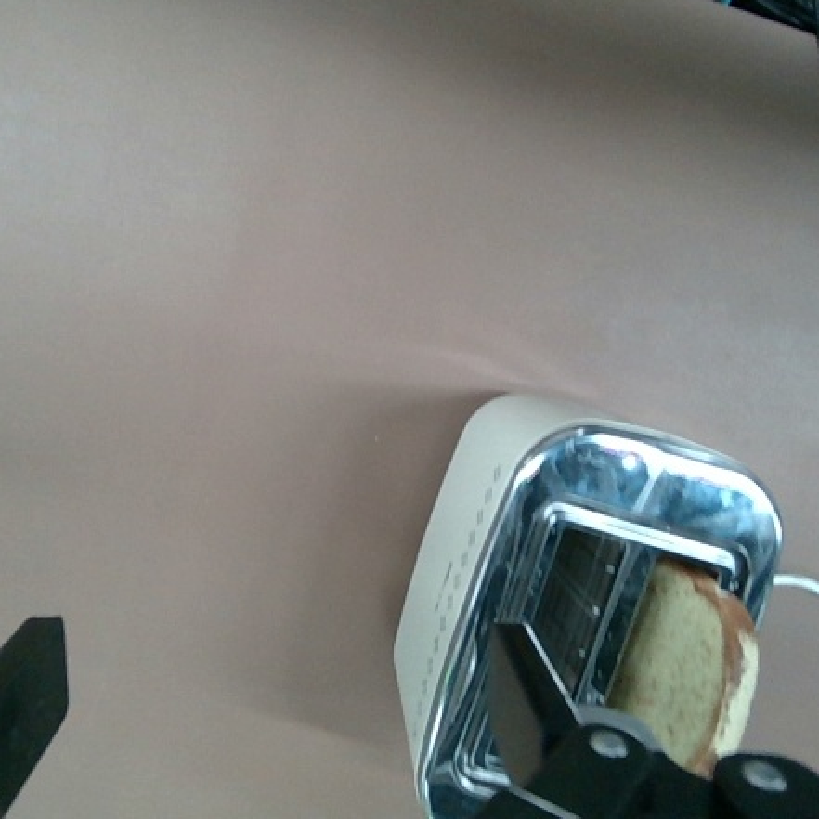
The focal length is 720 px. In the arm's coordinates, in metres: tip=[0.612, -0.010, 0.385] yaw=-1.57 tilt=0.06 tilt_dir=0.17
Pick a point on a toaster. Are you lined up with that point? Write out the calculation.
Toaster: pixel (478, 578)
Spot straight below the gripper: (318, 428)
Error right in the picture ≈ 0.087 m
Error up in the picture ≈ -0.058 m
Picture right, in the arm's axes = (cos(yaw), sin(yaw)) = (cos(-1.57), sin(-1.57)) = (0.001, -1.000)
Picture up, in the arm's axes = (-sin(yaw), cos(yaw)) = (1.000, 0.001)
Move = error right × picture right + error up × picture up = 0.087 × (0.001, -1.000) + (-0.058) × (1.000, 0.001) = (-0.058, -0.087) m
Goal = tip + move = (0.612, -0.010) + (-0.058, -0.087) = (0.554, -0.097) m
Distance to move = √((-0.058)² + (-0.087)²) = 0.105 m
Lined up (within 0.02 m)? 0.105 ≥ 0.02, so no
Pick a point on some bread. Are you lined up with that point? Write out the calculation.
Bread: pixel (684, 662)
Spot straight below the gripper: (318, 428)
Error right in the picture ≈ 0.186 m
Error up in the picture ≈ -0.094 m
Picture right, in the arm's axes = (cos(yaw), sin(yaw)) = (cos(-1.57), sin(-1.57)) = (0.001, -1.000)
Picture up, in the arm's axes = (-sin(yaw), cos(yaw)) = (1.000, 0.001)
Move = error right × picture right + error up × picture up = 0.186 × (0.001, -1.000) + (-0.094) × (1.000, 0.001) = (-0.094, -0.186) m
Goal = tip + move = (0.612, -0.010) + (-0.094, -0.186) = (0.518, -0.196) m
Distance to move = √((-0.094)² + (-0.186)²) = 0.208 m
Lined up (within 0.02 m)? 0.208 ≥ 0.02, so no
